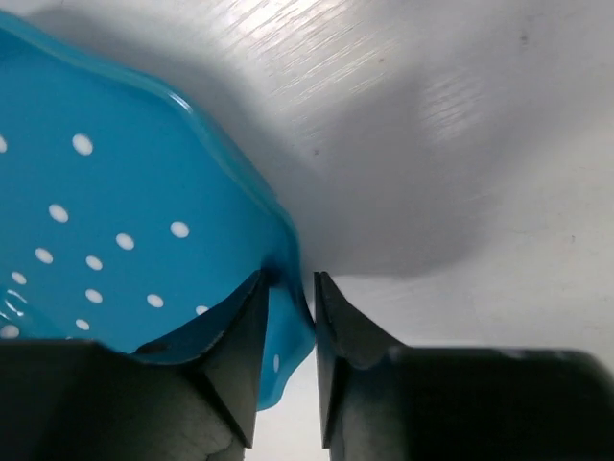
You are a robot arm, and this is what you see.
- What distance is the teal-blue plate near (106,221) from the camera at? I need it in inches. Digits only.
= 5.9
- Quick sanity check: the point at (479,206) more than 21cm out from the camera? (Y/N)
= N
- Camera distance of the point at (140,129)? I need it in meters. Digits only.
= 0.122
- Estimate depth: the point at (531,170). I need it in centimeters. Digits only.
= 11.5
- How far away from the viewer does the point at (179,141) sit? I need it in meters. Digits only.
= 0.122
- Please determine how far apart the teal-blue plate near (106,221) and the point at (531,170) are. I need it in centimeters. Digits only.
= 15.4
